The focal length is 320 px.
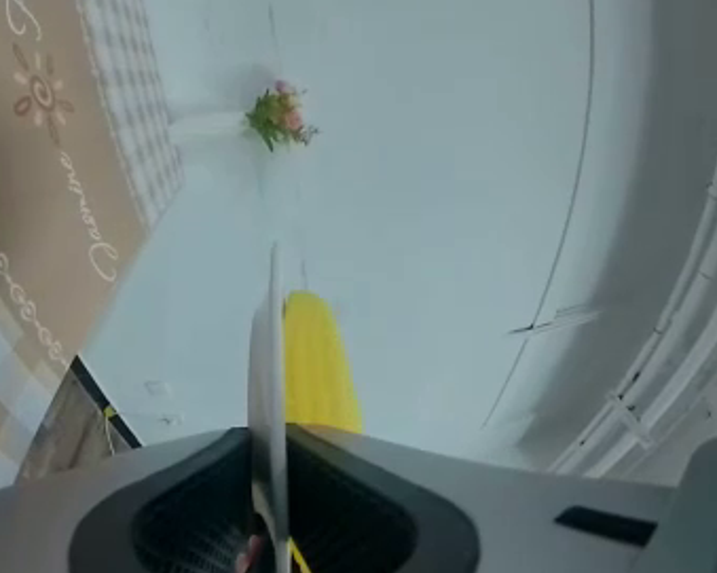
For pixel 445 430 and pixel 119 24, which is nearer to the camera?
pixel 119 24

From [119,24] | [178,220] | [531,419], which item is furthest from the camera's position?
[531,419]

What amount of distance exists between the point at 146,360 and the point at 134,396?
0.28 meters

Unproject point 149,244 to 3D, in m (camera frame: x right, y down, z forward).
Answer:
(-0.630, -0.130, 0.826)

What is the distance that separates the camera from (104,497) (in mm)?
49

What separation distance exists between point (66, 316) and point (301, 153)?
2.415ft

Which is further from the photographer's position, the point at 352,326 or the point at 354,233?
the point at 352,326

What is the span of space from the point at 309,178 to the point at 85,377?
4.196ft

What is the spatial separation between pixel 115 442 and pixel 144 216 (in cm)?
148.2

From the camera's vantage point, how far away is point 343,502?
77mm

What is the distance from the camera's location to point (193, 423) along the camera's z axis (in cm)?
136.7

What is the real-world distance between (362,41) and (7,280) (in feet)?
2.96

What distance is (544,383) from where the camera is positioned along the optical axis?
1.99 meters

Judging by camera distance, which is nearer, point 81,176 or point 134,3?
point 81,176

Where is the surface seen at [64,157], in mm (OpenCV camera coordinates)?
(-321, -150, 243)

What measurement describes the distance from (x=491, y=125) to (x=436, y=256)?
0.47 m

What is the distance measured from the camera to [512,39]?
81.6cm

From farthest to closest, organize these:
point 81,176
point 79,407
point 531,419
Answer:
point 531,419, point 79,407, point 81,176

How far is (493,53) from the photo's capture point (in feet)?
2.72

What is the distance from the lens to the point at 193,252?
889mm

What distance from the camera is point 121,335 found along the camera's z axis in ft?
3.19

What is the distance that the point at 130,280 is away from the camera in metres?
0.87

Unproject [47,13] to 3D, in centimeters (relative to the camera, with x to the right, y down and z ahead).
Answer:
(-33.6, -33.2, 18.1)
